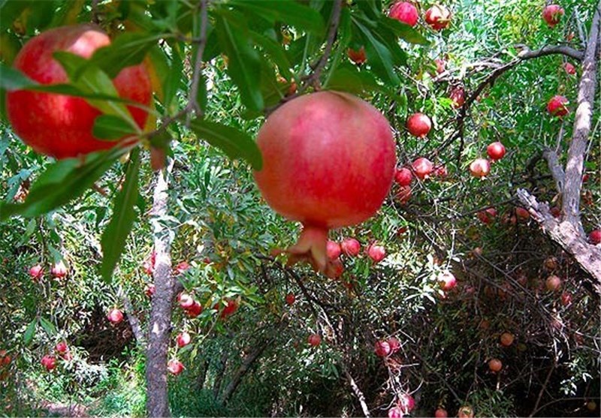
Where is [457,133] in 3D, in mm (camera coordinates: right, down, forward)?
(728, -351, 3180)

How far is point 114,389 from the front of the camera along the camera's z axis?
633cm

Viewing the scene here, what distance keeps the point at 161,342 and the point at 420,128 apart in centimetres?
146

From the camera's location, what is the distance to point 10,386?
11.4 feet

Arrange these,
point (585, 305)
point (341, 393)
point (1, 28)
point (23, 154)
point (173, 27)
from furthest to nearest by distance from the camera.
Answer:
point (341, 393) > point (585, 305) > point (23, 154) > point (1, 28) > point (173, 27)

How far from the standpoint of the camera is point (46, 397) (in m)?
5.26

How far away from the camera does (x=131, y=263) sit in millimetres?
3465

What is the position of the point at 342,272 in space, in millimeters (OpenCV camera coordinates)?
(172, 260, 2836)

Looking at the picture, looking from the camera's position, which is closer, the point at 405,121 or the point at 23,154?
the point at 23,154

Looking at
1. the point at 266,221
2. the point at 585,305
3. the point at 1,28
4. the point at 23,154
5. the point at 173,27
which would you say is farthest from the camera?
the point at 585,305

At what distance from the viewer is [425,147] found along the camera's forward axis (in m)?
3.27

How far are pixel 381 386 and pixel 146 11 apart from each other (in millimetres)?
3973

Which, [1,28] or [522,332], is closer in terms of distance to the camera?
[1,28]

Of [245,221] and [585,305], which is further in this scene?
[585,305]

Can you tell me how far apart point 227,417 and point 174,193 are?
2987mm

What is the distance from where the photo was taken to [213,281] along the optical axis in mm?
2480

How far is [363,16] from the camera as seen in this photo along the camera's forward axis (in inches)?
32.0

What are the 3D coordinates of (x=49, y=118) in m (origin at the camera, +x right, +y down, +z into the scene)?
(-0.19, -0.07, 0.53)

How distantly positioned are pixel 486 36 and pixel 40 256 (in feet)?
7.72

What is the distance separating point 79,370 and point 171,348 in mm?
1036

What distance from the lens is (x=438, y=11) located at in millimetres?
2320

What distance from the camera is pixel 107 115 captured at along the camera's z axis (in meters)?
0.48

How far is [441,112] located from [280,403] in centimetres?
329
